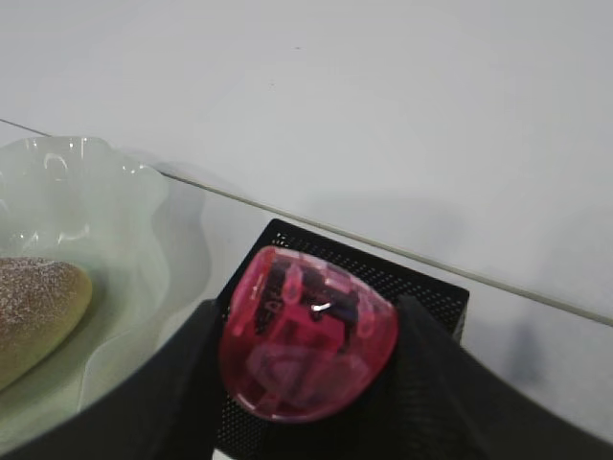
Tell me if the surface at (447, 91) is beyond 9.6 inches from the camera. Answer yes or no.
Yes.
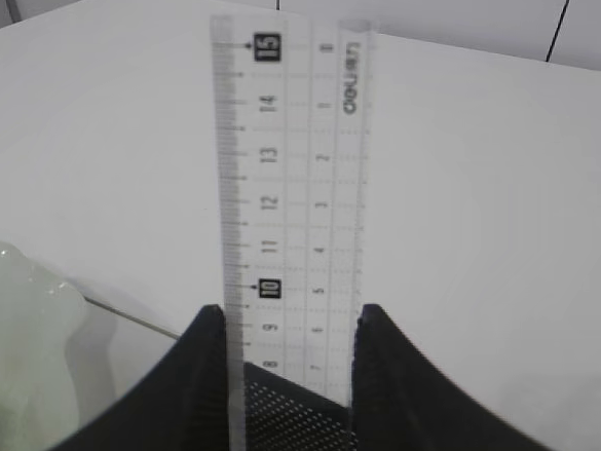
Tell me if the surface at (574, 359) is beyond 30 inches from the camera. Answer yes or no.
No.
